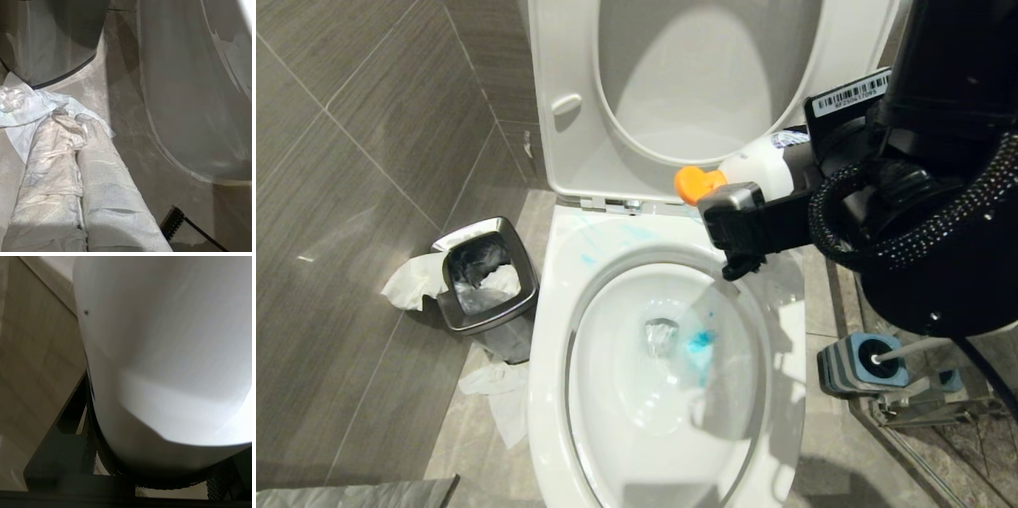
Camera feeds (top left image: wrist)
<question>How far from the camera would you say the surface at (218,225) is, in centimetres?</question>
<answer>74.5 centimetres, roughly.</answer>
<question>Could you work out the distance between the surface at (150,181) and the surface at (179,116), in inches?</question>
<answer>About 5.5 inches.</answer>
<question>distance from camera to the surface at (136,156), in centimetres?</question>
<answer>Depth: 75.5 centimetres.</answer>
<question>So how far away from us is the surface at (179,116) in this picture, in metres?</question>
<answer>Looks like 0.676 metres.</answer>
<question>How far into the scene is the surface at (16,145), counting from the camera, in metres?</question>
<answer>Somewhere near 0.717 metres.</answer>
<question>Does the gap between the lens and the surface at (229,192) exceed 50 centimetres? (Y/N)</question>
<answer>Y</answer>
